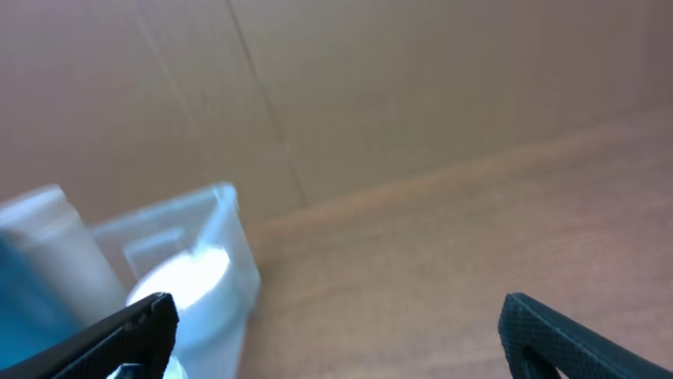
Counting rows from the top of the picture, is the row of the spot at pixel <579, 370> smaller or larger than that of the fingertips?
larger
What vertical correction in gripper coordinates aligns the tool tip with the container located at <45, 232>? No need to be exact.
down 118 mm
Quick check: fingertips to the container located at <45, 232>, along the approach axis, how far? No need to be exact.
230 mm
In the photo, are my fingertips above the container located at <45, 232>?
no
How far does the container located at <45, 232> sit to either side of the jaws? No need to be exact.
left 304 mm
